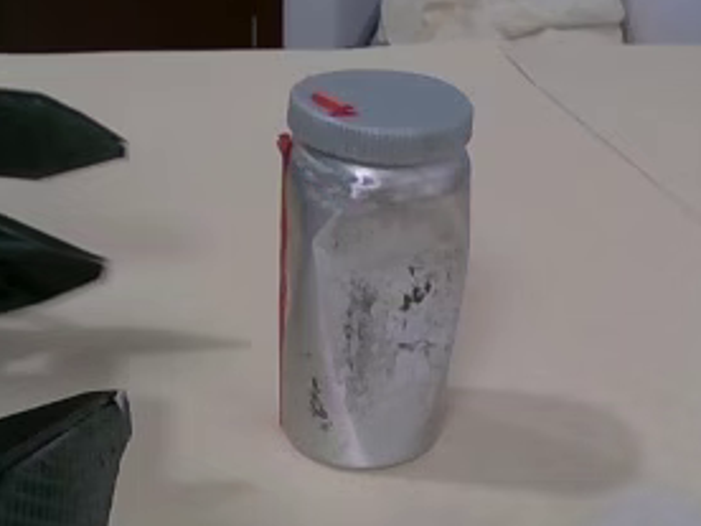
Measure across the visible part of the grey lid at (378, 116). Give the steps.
Real span ≈ 4.8 cm
Edge pixels: (288, 116), (471, 116)
Apparent span = 471 - 288 = 183 px
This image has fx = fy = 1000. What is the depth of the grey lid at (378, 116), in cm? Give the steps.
Depth = focal length · real span / apparent span = 1000 · 4.8 / 183 = 26.2 cm
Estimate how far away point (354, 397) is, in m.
0.29
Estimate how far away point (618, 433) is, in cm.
33.4
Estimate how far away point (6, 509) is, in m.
0.07
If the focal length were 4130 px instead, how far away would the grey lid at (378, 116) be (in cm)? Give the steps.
Depth = focal length · real span / apparent span = 4130 · 4.8 / 183 = 108.3 cm
